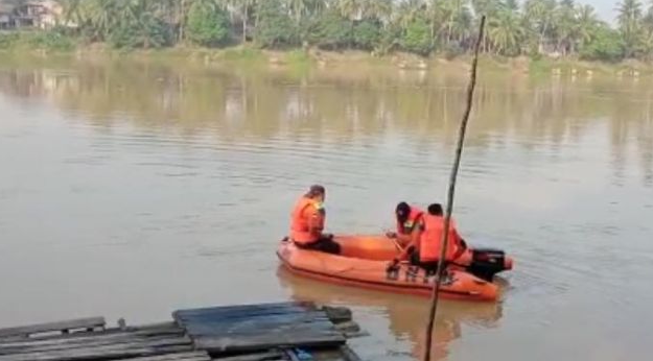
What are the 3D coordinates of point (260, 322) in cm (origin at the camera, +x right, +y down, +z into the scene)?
(-45, 99, 682)

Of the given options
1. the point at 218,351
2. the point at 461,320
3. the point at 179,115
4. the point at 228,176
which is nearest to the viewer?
the point at 218,351

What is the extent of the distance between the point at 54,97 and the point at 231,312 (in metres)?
20.9

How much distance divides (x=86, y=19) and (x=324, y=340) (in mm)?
47177

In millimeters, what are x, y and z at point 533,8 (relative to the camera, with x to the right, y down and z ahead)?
(11613, -9657, 54604)

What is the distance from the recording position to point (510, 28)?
51144mm

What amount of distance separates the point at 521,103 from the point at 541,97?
11.2 feet

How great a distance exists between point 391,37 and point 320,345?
45287 millimetres

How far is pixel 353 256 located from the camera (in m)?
9.78

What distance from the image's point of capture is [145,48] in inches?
1989

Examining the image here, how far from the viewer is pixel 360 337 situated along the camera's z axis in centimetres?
789

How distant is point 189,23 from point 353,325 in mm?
45072

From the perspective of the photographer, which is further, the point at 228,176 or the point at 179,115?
the point at 179,115

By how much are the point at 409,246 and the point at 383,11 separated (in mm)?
45017

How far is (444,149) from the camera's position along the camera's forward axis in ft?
61.6

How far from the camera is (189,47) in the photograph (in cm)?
5144

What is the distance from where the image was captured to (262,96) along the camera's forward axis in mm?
28673

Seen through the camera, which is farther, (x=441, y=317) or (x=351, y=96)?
(x=351, y=96)

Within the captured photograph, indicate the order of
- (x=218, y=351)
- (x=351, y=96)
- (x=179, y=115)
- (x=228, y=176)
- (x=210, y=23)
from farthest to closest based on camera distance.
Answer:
(x=210, y=23) > (x=351, y=96) > (x=179, y=115) > (x=228, y=176) > (x=218, y=351)

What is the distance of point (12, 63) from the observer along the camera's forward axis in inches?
1627

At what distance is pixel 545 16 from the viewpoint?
5435 centimetres

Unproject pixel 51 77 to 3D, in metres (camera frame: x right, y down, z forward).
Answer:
(-9.30, -3.49, 33.87)

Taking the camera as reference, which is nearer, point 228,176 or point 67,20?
point 228,176
